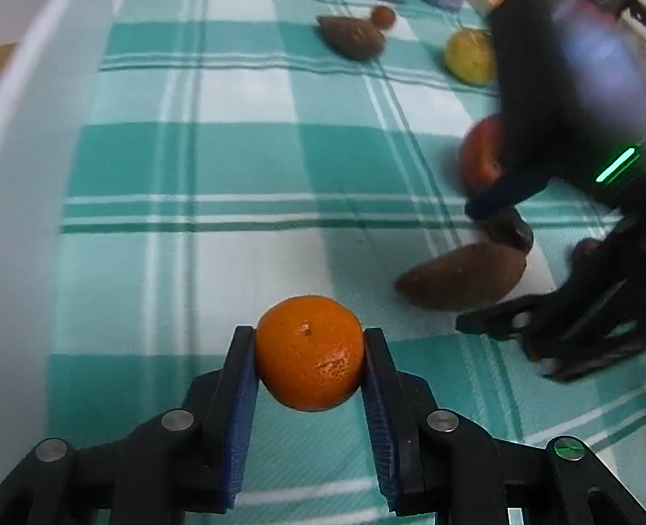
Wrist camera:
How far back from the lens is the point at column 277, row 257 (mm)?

245 millimetres.

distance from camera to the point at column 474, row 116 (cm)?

37.3 centimetres.

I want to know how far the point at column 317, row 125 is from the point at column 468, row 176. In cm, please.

12.1 centimetres.

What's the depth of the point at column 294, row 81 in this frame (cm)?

34.3 centimetres.

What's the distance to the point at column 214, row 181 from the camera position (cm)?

26.6 centimetres.

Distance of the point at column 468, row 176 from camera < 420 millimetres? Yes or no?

Yes.

